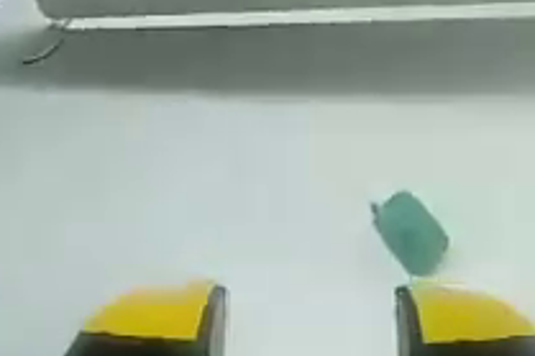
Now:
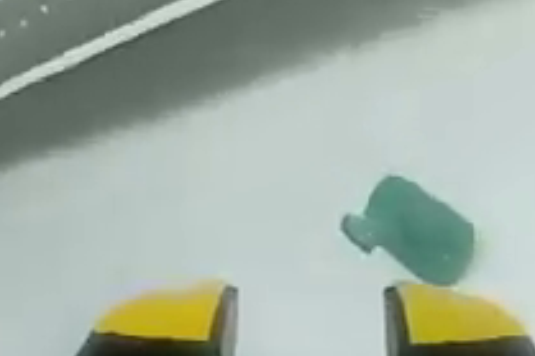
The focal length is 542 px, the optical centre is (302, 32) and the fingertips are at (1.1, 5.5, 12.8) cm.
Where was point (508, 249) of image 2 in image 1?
[496, 273]
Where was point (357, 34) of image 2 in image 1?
[410, 85]
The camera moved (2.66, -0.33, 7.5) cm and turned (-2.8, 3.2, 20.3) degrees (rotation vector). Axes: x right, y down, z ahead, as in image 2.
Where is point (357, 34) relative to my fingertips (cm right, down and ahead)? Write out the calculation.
Match in image 1: (410, 85)
Lens distortion: too large to triangulate
Depth ≈ 25.7 cm
Right of the camera = (x - centre x) × depth / focal length = (357 - 302) × 25.7 / 542 = 2.6 cm
Down from the camera = (y - centre y) × depth / focal length = (34 - 32) × 25.7 / 542 = 0.1 cm
Offset = (right, down, depth) - fingertips = (2.6, 0.1, 25.7) - (1.1, 5.5, 12.8) = (1.5, -5.4, 12.9) cm
Between the fingers? no
